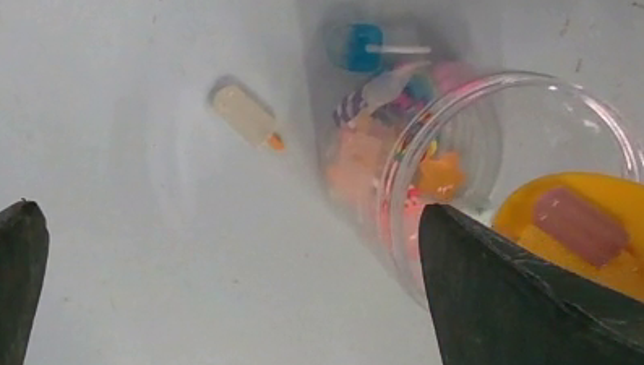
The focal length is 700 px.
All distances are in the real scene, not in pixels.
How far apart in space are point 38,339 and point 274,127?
138 mm

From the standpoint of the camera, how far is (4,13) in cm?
26.1

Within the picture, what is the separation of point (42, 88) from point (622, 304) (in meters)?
0.24

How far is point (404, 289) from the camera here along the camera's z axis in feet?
1.06

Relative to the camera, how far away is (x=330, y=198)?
309 mm

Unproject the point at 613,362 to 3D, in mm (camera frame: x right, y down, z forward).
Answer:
(30, 19, 78)

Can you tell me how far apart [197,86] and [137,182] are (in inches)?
1.88

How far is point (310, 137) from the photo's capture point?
0.30m

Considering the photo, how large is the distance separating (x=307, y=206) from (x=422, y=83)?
0.07 m

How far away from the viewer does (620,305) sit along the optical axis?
0.315 ft

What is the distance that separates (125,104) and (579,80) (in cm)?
20.0

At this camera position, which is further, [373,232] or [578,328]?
[373,232]

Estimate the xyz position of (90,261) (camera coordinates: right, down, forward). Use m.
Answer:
(-0.100, 0.034, 0.291)

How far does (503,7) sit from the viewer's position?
0.31m

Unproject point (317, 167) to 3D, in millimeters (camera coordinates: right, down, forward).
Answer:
(-3, -7, 305)

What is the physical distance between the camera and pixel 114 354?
30.2 cm

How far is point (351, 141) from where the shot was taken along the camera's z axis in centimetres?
28.7

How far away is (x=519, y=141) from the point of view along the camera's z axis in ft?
1.06

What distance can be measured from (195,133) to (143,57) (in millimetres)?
38

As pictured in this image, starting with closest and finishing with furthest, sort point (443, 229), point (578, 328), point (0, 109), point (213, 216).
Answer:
1. point (578, 328)
2. point (443, 229)
3. point (0, 109)
4. point (213, 216)

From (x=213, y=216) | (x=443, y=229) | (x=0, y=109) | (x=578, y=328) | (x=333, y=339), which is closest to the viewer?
(x=578, y=328)

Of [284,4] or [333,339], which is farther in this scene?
[333,339]

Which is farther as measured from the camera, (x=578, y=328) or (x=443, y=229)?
(x=443, y=229)
